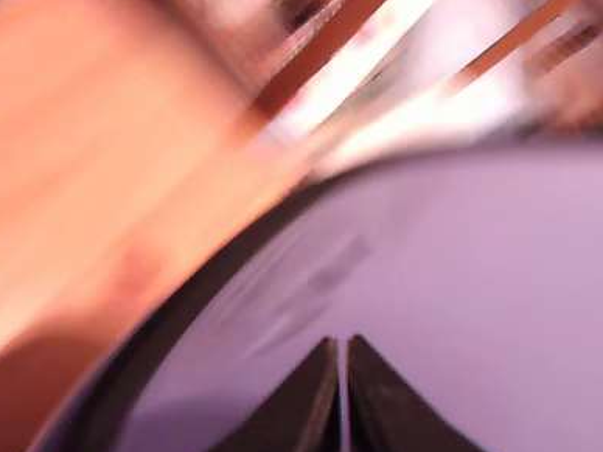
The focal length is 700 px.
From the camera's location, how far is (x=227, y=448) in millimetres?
92

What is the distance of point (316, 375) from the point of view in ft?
0.374

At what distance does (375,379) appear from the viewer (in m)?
0.111

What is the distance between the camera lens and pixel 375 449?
97mm
